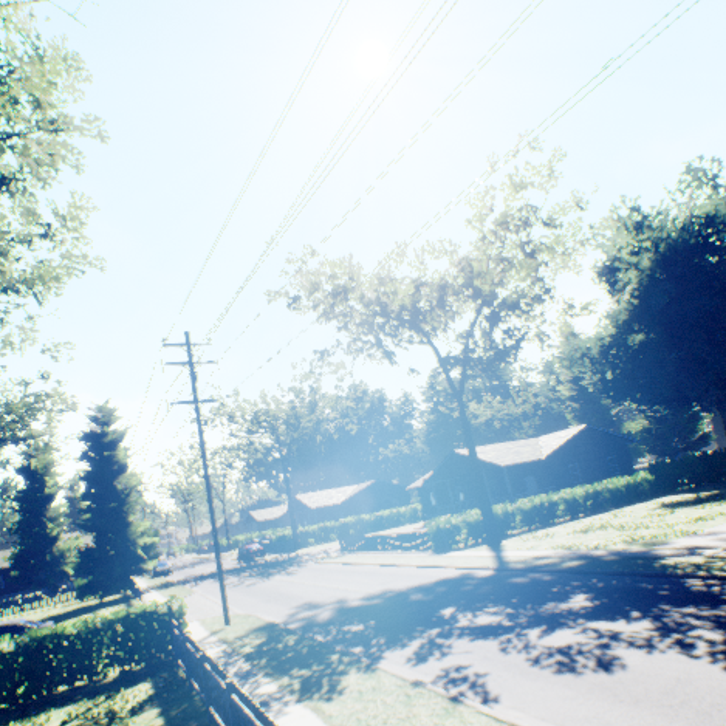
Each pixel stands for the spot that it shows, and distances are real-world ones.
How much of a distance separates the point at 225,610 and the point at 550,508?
23.5 meters

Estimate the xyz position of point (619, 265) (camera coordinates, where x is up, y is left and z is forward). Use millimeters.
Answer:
(7760, -21282, 43756)

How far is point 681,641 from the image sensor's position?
899 cm

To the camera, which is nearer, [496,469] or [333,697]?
[333,697]

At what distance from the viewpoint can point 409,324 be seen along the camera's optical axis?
3362cm

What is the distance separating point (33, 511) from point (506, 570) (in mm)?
61295

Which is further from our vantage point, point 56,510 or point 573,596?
point 56,510

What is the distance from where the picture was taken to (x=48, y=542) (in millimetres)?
57105

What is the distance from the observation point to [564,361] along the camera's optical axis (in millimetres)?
78990

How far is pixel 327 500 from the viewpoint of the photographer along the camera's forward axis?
6647 centimetres

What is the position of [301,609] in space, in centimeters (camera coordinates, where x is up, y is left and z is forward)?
(-991, 251, 1875)

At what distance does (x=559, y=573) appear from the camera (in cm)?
1683

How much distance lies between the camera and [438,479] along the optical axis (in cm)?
4662

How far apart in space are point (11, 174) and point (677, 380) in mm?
44419

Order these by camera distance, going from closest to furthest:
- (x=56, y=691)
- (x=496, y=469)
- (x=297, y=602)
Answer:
1. (x=56, y=691)
2. (x=297, y=602)
3. (x=496, y=469)

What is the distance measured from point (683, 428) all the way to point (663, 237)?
126ft

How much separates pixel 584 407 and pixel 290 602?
218ft

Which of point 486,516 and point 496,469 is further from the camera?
point 496,469

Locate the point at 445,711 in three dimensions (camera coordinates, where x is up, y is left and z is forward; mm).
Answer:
(-5608, -1303, 7480)

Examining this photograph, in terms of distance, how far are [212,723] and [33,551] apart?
62.4 m

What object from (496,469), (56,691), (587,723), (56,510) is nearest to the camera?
(587,723)

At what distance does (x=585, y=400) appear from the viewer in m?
77.1

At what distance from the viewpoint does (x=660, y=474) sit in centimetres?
3910
